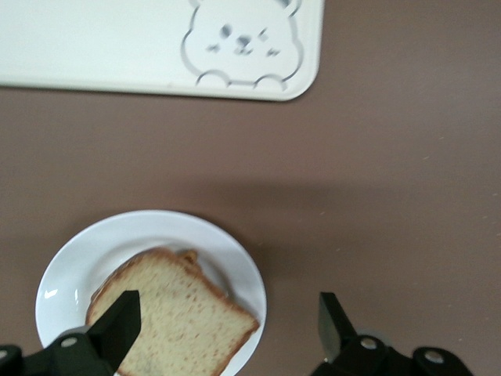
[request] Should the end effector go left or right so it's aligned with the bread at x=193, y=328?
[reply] Left.
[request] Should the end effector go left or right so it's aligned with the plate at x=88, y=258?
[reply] Left.
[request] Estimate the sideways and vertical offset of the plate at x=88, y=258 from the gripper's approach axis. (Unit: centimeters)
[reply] Left by 14.9 centimeters; down by 2.4 centimeters.
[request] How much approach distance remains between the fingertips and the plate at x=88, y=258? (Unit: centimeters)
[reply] Approximately 13.1 centimeters.
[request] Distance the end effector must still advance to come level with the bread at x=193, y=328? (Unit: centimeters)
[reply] Approximately 11.4 centimeters.
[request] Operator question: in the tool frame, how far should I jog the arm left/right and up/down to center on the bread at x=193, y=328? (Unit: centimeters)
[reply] Left by 4.4 centimeters; down by 8.6 centimeters.
